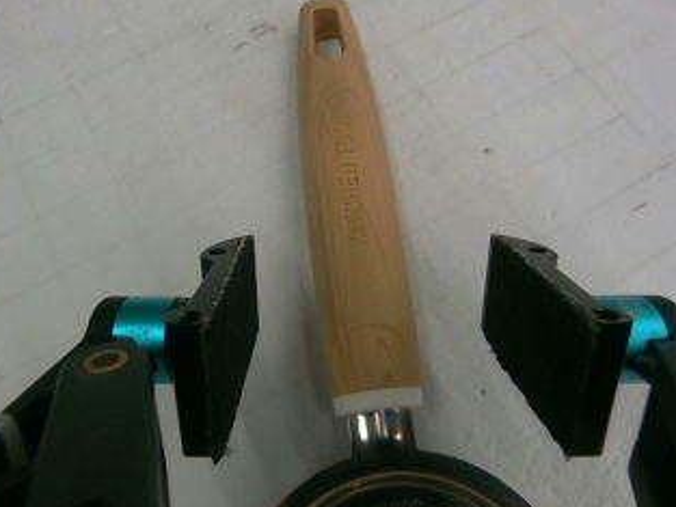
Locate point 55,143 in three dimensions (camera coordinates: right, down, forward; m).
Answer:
(-0.088, -0.034, 0.142)

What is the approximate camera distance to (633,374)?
7.4cm

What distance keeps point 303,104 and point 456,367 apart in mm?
85

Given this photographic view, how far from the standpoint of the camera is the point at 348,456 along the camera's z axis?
0.374 feet

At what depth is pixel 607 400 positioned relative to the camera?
0.228 ft

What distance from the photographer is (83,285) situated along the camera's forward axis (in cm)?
12.8

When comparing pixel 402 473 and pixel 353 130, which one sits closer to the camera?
pixel 402 473

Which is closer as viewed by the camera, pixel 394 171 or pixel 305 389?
pixel 305 389

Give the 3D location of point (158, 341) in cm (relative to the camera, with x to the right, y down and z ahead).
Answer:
(-2.8, 1.4, 7.3)

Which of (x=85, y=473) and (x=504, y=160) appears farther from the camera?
(x=504, y=160)

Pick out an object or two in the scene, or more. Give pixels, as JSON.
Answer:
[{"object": "metal cup", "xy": [396, 499]}]

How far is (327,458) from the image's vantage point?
0.372 feet

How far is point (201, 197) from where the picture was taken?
136 mm

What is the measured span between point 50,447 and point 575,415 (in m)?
0.070

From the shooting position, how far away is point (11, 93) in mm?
147

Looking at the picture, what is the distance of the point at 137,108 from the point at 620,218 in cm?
14.9

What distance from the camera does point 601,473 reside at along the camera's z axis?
4.45 inches

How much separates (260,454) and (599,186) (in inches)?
4.70
